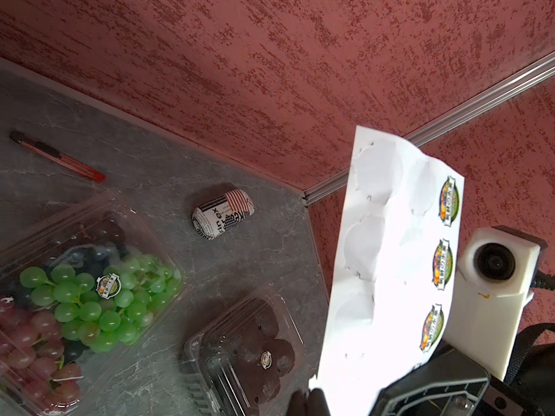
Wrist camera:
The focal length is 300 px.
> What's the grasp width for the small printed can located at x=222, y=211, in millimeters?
Approximately 58 mm.
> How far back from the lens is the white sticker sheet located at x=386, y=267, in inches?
Its depth is about 4.6 in.
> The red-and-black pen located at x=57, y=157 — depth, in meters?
Roughly 0.377 m.
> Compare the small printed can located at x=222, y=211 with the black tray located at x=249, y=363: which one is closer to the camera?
That's the black tray.
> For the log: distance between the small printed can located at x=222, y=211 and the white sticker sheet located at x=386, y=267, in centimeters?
Around 47.9 cm, point to point.
